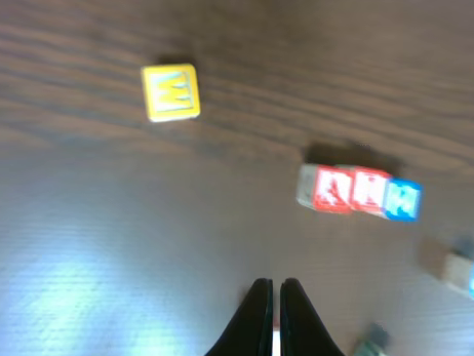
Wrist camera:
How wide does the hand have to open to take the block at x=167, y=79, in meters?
0.031 meters

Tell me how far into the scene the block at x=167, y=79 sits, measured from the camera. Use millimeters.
198 millimeters

